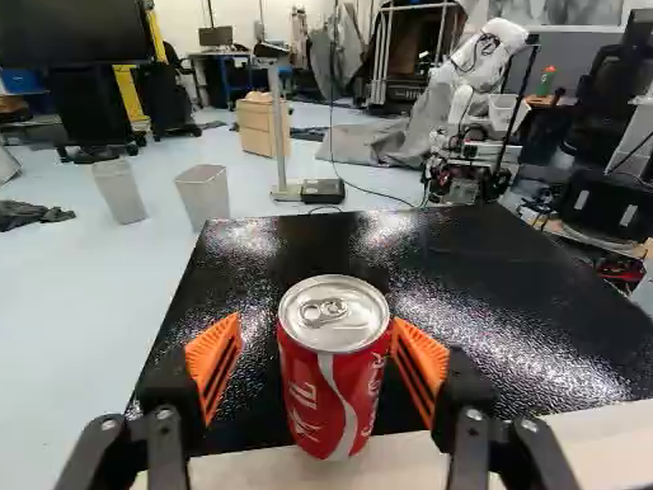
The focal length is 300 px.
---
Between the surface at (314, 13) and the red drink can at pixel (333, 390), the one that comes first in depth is the red drink can at pixel (333, 390).
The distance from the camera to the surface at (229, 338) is 0.16 meters.
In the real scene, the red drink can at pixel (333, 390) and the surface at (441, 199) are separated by 2.35 meters, point to point.
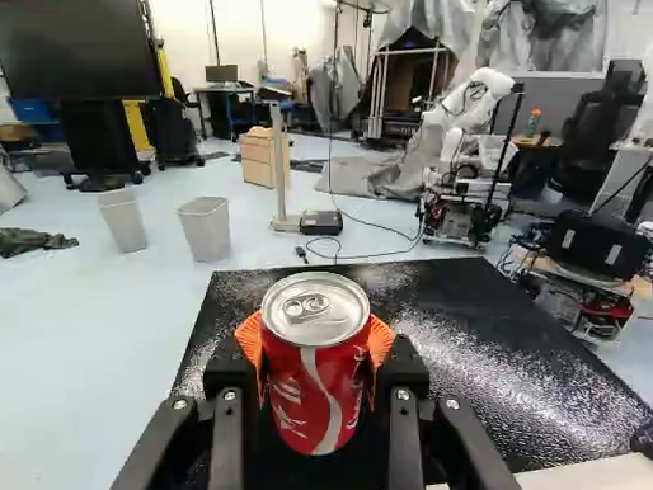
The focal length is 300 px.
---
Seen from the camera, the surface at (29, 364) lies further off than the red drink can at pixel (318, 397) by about 1.10 meters.
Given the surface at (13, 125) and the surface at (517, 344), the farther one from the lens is the surface at (13, 125).
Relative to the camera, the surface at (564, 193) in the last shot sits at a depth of 2.24 meters.
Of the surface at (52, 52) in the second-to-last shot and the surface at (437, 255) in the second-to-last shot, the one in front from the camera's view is the surface at (437, 255) in the second-to-last shot.
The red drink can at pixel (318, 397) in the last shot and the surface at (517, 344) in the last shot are 0.30 meters apart.
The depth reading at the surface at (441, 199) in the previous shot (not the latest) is 2.30 meters.
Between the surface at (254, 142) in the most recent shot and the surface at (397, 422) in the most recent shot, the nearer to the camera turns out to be the surface at (397, 422) in the most recent shot.
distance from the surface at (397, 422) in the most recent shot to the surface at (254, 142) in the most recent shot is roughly 3.58 meters
